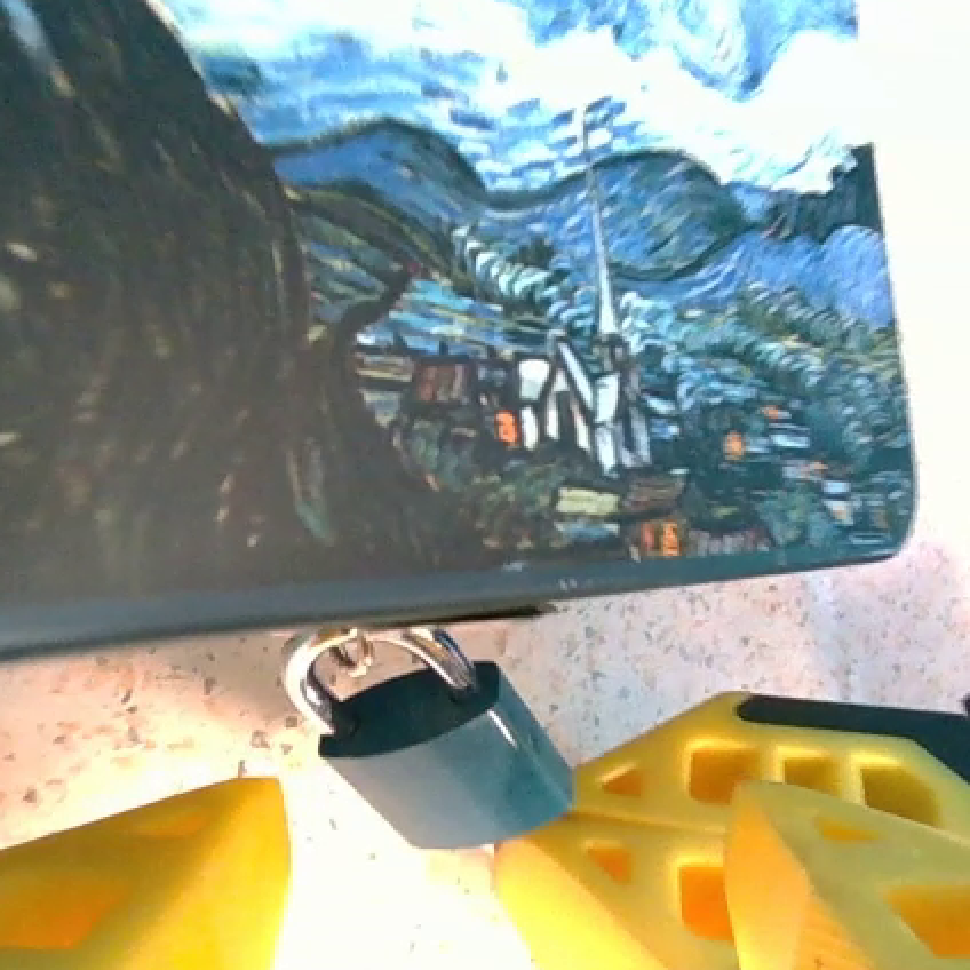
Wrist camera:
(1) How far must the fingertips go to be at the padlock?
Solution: Around 1.5 centimeters to the padlock.
